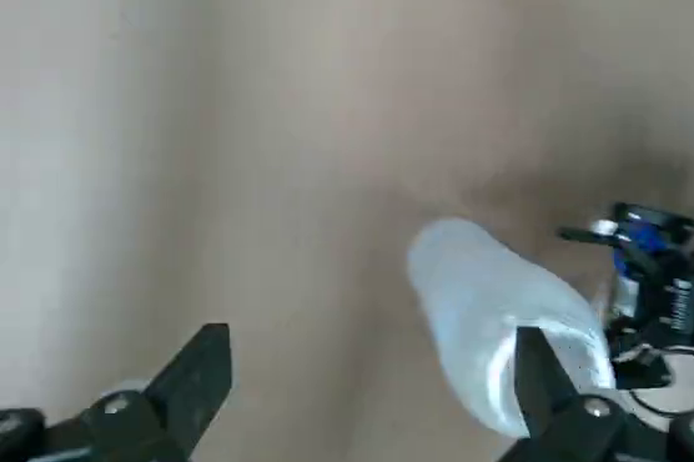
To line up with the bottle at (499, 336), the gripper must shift right.
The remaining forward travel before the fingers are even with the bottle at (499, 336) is 8.7 centimeters.
